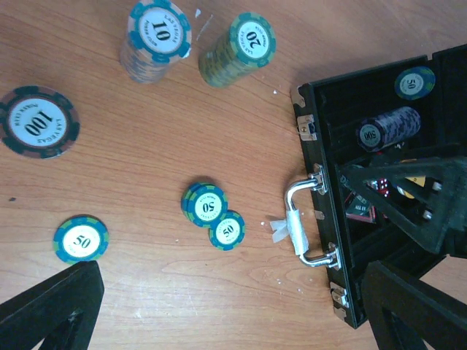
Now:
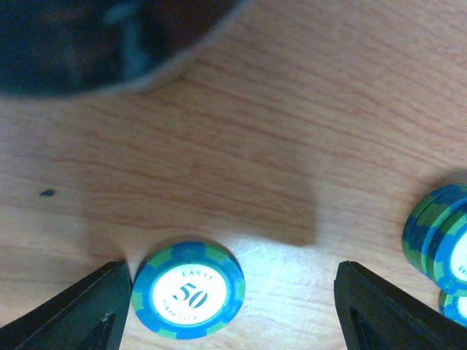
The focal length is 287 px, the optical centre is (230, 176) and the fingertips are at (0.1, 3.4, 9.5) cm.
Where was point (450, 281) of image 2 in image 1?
[199, 221]
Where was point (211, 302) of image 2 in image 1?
[92, 244]
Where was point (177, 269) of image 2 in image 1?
[74, 229]
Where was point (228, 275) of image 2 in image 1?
[99, 230]
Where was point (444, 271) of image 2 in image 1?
[194, 216]
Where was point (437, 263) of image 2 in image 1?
[190, 213]
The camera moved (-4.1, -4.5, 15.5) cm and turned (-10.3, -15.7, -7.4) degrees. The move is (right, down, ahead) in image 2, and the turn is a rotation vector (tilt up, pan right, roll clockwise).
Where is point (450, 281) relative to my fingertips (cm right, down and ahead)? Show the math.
In image 1: (199, 221)
Lens distortion: small
With the camera's turn undone = (199, 221) rotated by (10.3, 15.7, 7.4) degrees = (276, 170)
Disparity in x = 276 - 450 = -174 px
Pixels from centre = 276 - 230 = 46 px
Depth = (focal length * move right - pixels from centre * move ahead) / disparity = (287 * (-4.1) - 46 * 15.5) / (-174) = (-1176.7 - 713) / (-174) = -1889.7 / (-174) = 10.9 cm
Right of the camera ≈ 8.5 cm
Down from the camera ≈ 4.1 cm
Offset = (right, down, depth) - fingertips = (8.5, 4.1, 10.9) - (0.1, 3.4, 9.5) = (8.4, 0.7, 1.4) cm
Would closing now pinch that exact spot? no
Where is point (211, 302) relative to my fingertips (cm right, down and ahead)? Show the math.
In image 1: (92, 244)
Lens distortion: small
With the camera's turn undone = (92, 244) rotated by (10.3, 15.7, 7.4) degrees = (178, 176)
Disparity in y = 176 - 302 = -126 px
Pixels from centre = 176 - 176 = 0 px
Depth = (focal length * move down - pixels from centre * move ahead) / disparity = (287 * (-4.5) - 0 * 15.5) / (-126) = (-1291.5 - 0) / (-126) = -1291.5 / (-126) = 10.2 cm
Right of the camera = (x - centre x) * depth / focal length = (211 - 230) * 10.2 / 287 = -0.7 cm
Down from the camera = (y - centre y) * depth / focal length = (302 - 176) * 10.2 / 287 = 4.5 cm
Offset = (right, down, depth) - fingertips = (-0.7, 4.5, 10.2) - (0.1, 3.4, 9.5) = (-0.8, 1.1, 0.7) cm
Would closing now pinch that exact spot? maybe
